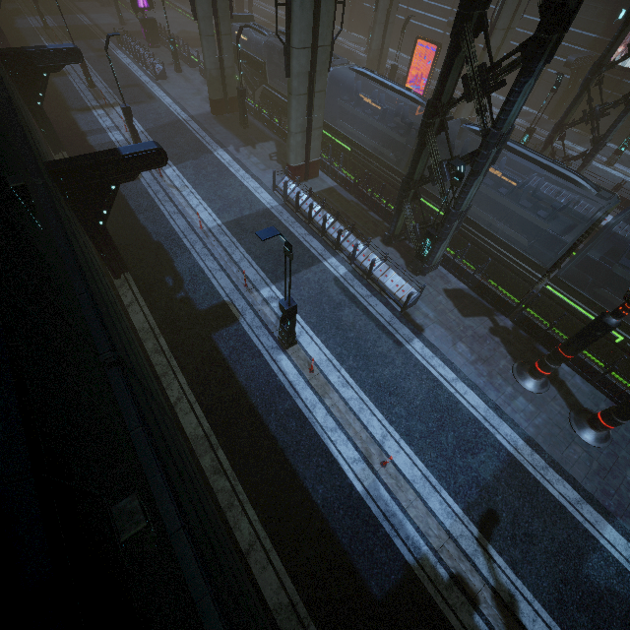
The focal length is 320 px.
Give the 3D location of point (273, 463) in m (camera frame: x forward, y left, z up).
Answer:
(9.86, 1.31, -4.64)

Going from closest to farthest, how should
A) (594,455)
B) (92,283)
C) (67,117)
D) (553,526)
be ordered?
(92,283)
(553,526)
(594,455)
(67,117)

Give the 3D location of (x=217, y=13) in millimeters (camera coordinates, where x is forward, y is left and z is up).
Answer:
(19734, 6136, 18902)

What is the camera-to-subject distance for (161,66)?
2745cm

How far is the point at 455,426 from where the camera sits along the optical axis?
36.3 feet

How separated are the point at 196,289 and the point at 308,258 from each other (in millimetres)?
5457

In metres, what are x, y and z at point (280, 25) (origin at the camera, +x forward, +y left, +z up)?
(42.25, 4.69, 38.88)

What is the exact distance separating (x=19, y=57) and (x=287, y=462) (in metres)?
23.1

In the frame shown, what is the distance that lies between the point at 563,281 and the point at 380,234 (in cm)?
841

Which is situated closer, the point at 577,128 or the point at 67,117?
the point at 67,117

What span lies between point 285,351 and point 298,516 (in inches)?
215

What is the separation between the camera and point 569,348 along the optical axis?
10.6 metres

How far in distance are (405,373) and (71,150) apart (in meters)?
23.6

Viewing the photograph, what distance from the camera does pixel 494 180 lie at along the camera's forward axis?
15.2 metres

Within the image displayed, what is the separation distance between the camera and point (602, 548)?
30.3 feet

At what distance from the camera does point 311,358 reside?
40.1 feet

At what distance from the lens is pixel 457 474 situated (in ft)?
33.1

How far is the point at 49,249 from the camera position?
17.9ft

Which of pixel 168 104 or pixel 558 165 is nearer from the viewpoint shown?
pixel 558 165

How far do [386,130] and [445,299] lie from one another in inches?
391

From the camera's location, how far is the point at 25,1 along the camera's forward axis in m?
38.6

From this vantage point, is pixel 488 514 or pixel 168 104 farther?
pixel 168 104

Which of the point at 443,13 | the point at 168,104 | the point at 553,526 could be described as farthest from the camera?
the point at 443,13
